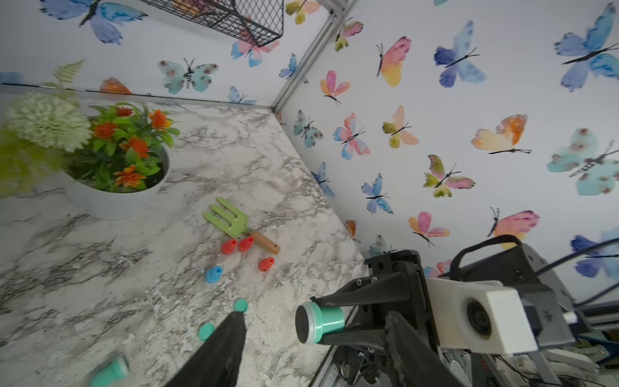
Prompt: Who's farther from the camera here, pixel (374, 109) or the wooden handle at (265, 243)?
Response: pixel (374, 109)

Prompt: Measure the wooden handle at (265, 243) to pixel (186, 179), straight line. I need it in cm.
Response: 22.4 centimetres

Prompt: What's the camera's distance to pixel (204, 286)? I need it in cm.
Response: 41.1 centimetres

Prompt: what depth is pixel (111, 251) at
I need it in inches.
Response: 13.7 inches

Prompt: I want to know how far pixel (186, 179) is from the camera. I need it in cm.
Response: 49.0 centimetres

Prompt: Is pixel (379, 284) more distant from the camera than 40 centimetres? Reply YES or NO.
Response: NO

